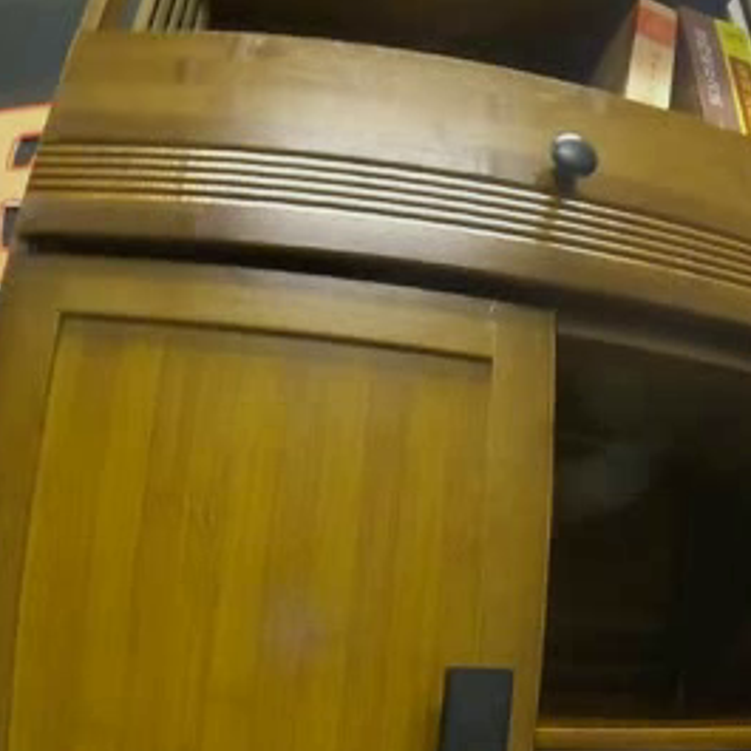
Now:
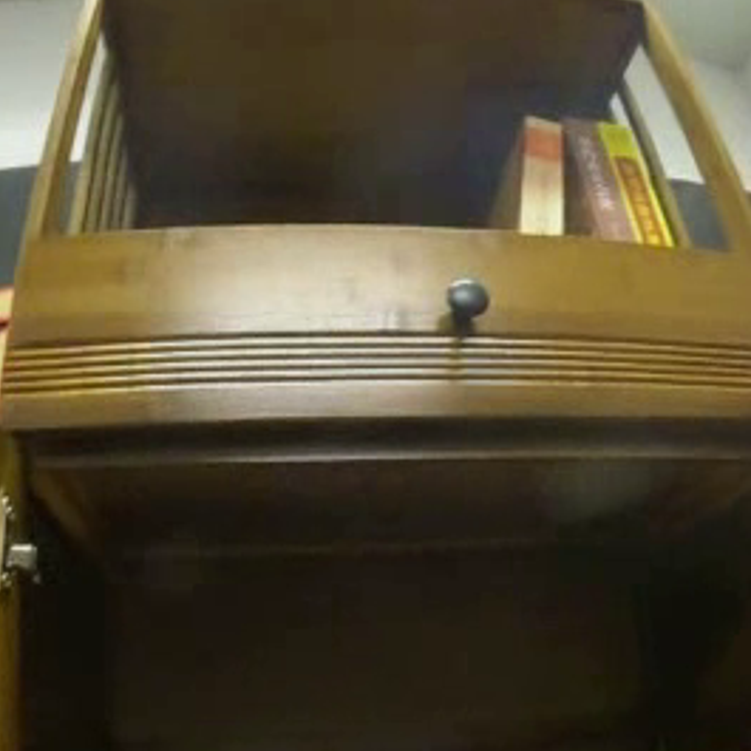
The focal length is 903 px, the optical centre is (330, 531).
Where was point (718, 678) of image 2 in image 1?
[747, 621]
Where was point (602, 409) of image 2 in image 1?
[702, 305]
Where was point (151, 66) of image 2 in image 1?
out of view
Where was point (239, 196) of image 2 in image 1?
[321, 29]
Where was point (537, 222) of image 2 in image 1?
[644, 97]
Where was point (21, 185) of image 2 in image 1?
out of view
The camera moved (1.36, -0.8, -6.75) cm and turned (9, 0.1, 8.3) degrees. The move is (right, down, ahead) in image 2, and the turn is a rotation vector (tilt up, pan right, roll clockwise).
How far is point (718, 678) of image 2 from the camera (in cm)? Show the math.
In image 1: (747, 621)
Lens distortion: too large to triangulate
Estimated depth ≈ 69.6 cm
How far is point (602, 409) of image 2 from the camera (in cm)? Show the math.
In image 1: (702, 305)
Lens distortion: too large to triangulate
Estimated depth ≈ 49.4 cm
